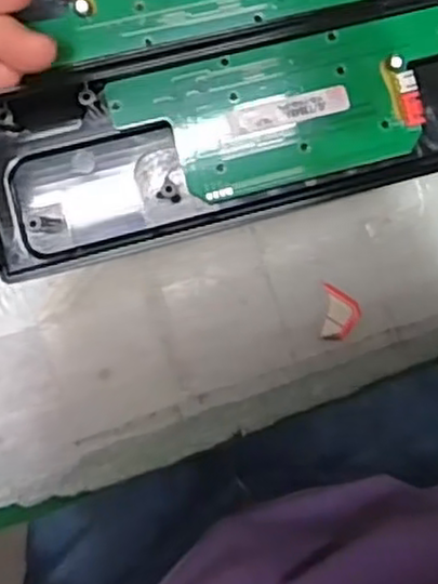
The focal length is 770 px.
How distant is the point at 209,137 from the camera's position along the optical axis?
0.297 metres

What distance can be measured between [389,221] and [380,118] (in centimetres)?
4.4

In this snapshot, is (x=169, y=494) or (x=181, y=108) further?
(x=169, y=494)

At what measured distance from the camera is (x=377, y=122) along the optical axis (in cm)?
29.8

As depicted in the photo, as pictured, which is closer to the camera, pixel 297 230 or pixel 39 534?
pixel 297 230

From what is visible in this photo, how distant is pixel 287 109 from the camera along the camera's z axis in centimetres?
29.5

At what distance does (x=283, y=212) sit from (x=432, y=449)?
0.879 feet

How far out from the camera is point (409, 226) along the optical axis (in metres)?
0.315

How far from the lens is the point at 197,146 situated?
0.976ft

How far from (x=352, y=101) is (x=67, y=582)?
13.51 inches

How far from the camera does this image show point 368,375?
327 millimetres

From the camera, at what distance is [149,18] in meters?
0.292

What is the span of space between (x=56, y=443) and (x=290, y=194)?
5.26 inches

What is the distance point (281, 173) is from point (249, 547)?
22.7 centimetres

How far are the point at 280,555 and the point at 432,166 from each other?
0.223m

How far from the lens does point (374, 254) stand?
1.039ft

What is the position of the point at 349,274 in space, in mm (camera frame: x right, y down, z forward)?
(54, -8, 317)

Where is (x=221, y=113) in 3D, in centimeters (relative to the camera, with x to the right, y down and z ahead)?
(0.1, -6.9, 29.5)

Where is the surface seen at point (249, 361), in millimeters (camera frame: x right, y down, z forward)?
(13, 27, 319)

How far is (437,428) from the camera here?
0.517 meters
